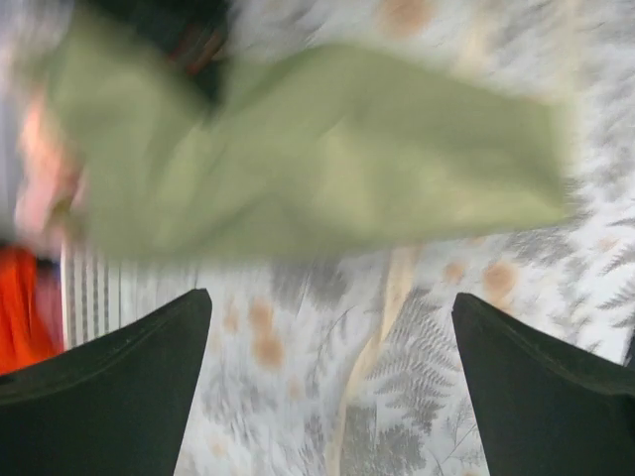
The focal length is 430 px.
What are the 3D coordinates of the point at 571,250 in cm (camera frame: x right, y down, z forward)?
(21.9, 1.1, 35.3)

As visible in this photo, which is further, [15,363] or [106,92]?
[15,363]

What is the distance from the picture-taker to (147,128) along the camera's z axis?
0.33 metres

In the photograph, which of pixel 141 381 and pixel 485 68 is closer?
pixel 141 381

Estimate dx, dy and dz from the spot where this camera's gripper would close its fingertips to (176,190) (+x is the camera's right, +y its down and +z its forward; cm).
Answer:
(-12.0, -5.8, 20.2)

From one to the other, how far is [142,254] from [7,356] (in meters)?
0.20

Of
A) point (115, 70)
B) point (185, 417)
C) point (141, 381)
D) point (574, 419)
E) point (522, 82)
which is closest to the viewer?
point (574, 419)

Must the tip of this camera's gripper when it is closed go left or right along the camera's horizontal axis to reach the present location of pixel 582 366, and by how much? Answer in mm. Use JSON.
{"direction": "right", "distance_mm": 46}

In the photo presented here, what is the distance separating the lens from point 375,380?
0.44 m

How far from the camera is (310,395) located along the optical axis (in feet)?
1.53

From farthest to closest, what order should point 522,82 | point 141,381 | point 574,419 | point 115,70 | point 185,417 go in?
point 522,82
point 115,70
point 185,417
point 141,381
point 574,419

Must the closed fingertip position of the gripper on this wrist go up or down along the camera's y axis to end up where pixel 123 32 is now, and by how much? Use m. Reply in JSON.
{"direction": "up", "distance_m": 0.142}

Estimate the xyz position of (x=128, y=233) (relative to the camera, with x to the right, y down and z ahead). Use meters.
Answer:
(-0.165, -0.004, 0.381)

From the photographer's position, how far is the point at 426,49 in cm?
36.6

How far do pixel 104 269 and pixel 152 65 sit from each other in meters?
0.30

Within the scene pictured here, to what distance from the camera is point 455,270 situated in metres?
0.39

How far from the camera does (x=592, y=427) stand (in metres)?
0.07

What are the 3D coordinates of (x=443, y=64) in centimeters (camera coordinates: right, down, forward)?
(10.9, -15.0, 36.4)

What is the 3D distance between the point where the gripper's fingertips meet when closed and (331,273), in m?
0.28

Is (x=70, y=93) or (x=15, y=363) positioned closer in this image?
(x=70, y=93)

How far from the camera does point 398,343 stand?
42.2 centimetres

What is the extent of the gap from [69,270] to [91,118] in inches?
8.02

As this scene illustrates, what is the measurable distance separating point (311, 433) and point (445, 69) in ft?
1.31

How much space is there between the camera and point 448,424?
41.9 centimetres

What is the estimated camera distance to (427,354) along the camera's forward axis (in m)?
0.41

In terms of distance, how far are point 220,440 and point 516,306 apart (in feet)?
1.25

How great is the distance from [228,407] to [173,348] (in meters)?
0.43
